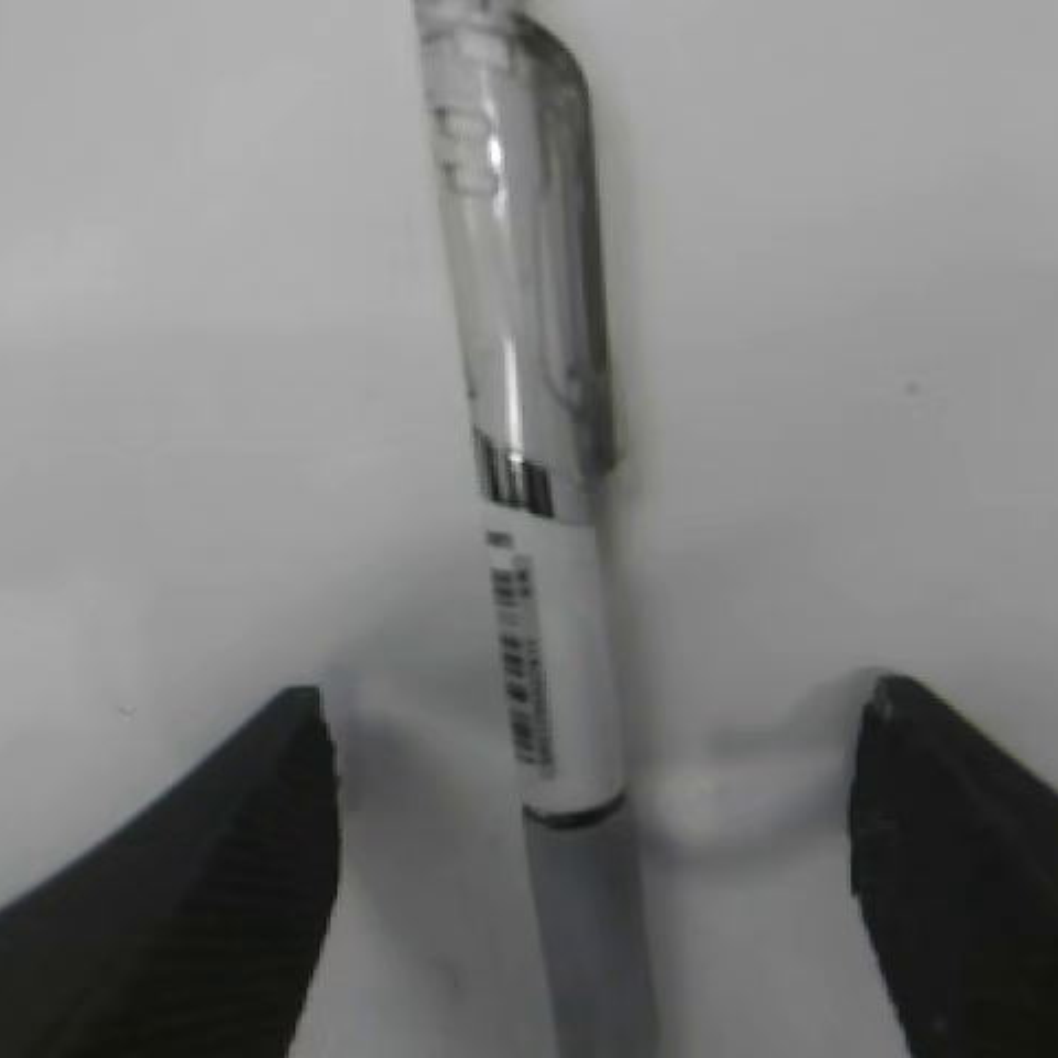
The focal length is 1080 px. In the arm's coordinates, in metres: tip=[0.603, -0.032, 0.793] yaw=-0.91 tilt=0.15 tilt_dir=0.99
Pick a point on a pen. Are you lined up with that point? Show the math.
Pen: at (541, 554)
Where the gripper would land: (589, 714)
Gap right in the image: about -0.005 m
Gap up in the image: about 0.021 m
Image right, in the arm's axes = (cos(yaw), sin(yaw)) = (cos(-0.91), sin(-0.91)) = (0.614, -0.790)
Image up, in the arm's axes = (-sin(yaw), cos(yaw)) = (0.790, 0.614)
Move = gap right * image right + gap up * image up = -0.005 * (0.614, -0.790) + 0.021 * (0.790, 0.614) = (0.014, 0.017) m
New position = tip + move = (0.603, -0.032) + (0.014, 0.017) = (0.617, -0.015) m
Distance to move = sqrt(0.014^2 + 0.017^2) = 0.022 m
Lined up (within 0.02 m)? 0.022 >= 0.02, so no
